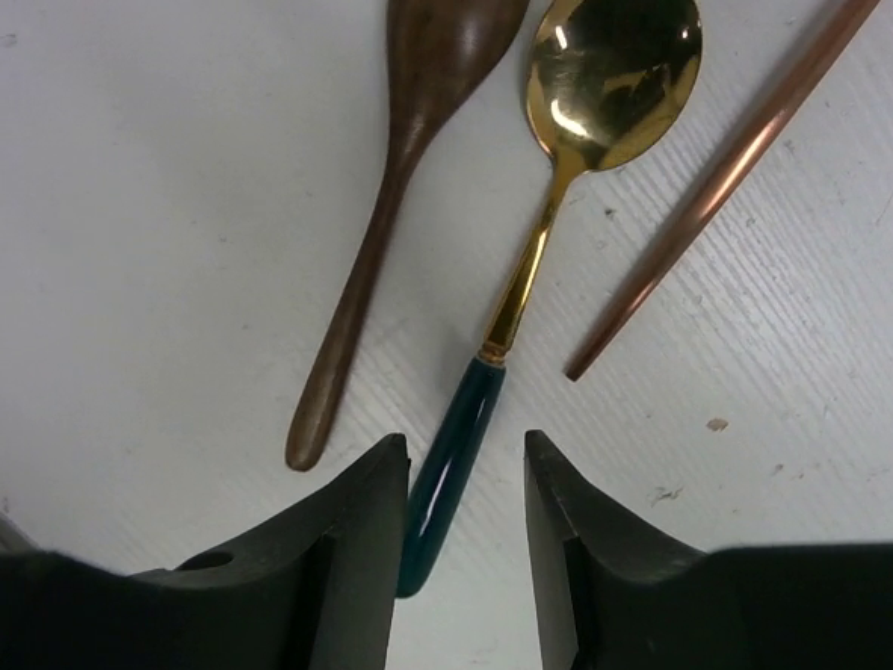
[request] If the frame were rotated by two half-turns, where would the copper handle at (726,161) sit relative to the brown spoon at (378,212), right or left?
(A) left (B) right
[reply] B
[request] If this shot were printed on clear film and looked at from the back, would the brown spoon at (378,212) appear on the right or left of the gold spoon at (612,68)?
(A) left (B) right
[reply] B
[request] To fix the centring error on the gold spoon at (612,68), should the camera be rotated right or left?
(A) right (B) left
[reply] A
